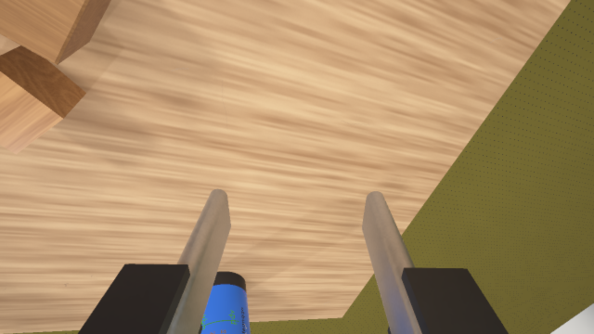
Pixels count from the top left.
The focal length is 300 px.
**Let me know the depth of the block seen at x=32, y=97. (in cm) Just the number.**
14.0

**Estimate depth: point x=561, y=73. (in cm) Just the number.**
125.7

**Say the depth of point x=483, y=255. (in cm) Just the number.**
203.9

